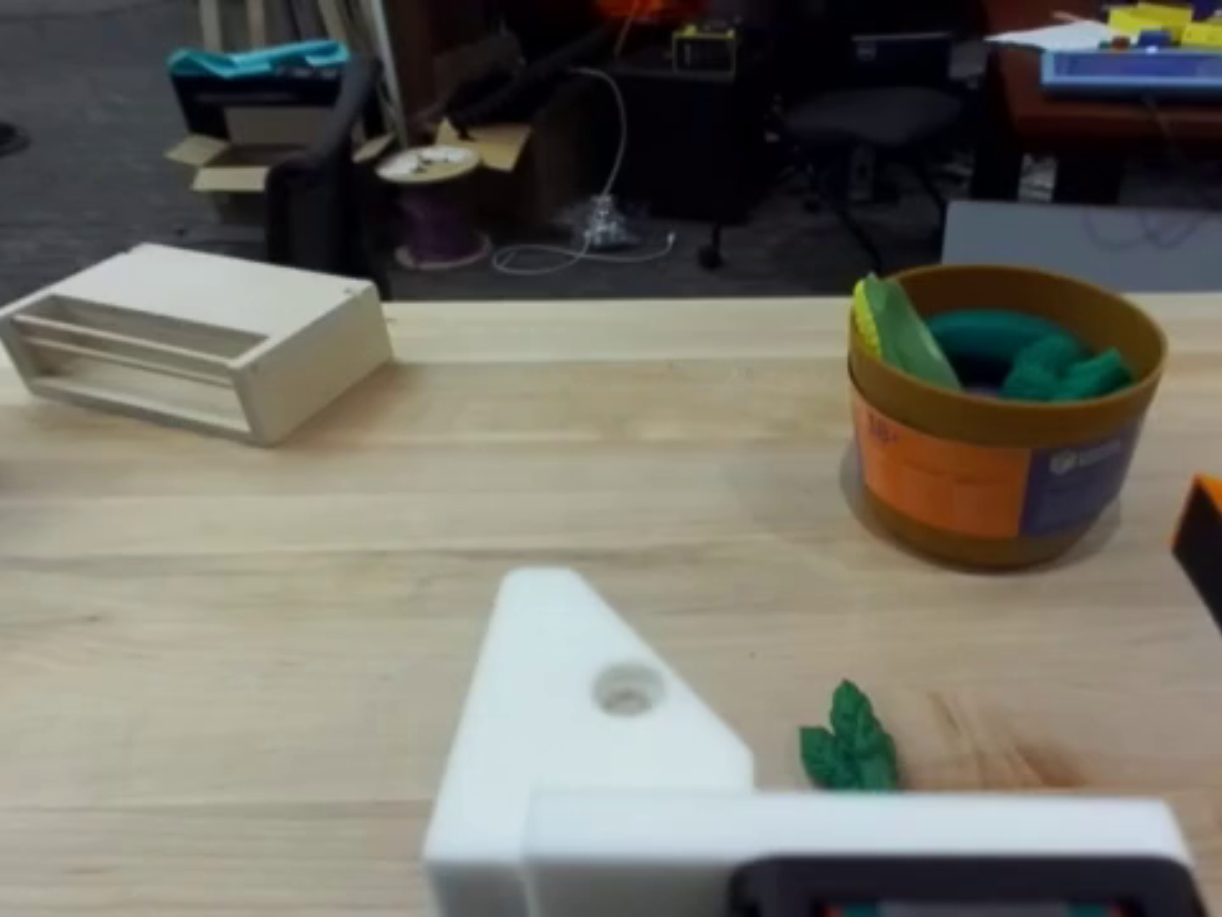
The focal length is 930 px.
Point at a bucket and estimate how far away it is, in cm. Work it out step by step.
Position in the image: (994, 472)
Edge pixels: (853, 410), (1140, 424)
Span in the image = sqrt((1140 - 853)**2 + (424 - 410)**2) = 287 px
Physical span ~ 12.1 cm
Distance = focal length * physical span / span in the image = 930 * 12.1 / 287 = 39.2 cm
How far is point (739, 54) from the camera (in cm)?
296.9
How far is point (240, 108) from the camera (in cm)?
291.0
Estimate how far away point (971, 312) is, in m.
0.477
